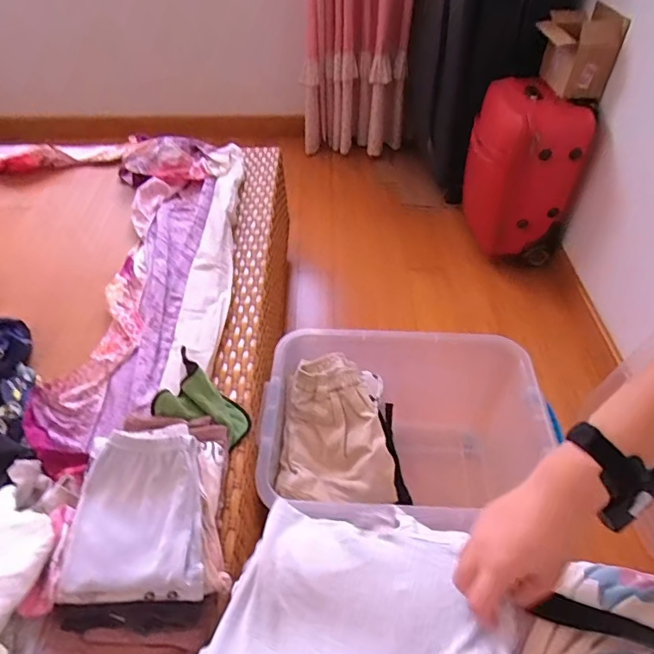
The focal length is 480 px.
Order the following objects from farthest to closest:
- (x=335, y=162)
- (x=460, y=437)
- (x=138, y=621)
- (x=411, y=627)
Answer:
(x=335, y=162)
(x=460, y=437)
(x=138, y=621)
(x=411, y=627)

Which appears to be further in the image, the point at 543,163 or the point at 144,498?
the point at 543,163

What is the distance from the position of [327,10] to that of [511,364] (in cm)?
168.5

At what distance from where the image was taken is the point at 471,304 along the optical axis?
1.754m

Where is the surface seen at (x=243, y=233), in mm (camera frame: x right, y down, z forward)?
(-214, -241, 1245)

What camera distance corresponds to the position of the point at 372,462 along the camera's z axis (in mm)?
871

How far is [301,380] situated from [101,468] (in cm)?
40.6

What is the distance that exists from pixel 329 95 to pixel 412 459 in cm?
169.7

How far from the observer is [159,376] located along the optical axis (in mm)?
889

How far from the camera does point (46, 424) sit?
829 millimetres

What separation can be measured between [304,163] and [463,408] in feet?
4.964

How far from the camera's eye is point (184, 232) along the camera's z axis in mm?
1197

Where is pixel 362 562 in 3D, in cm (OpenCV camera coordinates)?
(3.8, 24.9, 51.6)

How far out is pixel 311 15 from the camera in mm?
1976

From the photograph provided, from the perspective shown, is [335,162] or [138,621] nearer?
[138,621]

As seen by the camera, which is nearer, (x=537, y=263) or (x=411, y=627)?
(x=411, y=627)

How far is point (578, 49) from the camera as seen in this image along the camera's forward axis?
128.0 centimetres

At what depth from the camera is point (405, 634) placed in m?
0.457

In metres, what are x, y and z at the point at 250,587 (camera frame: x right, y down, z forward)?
(-0.088, 0.301, 0.566)

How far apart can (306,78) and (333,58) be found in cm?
14.5

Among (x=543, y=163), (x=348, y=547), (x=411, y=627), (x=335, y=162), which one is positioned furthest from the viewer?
(x=335, y=162)

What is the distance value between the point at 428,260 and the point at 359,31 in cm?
103.7

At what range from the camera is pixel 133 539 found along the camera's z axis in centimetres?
60.8
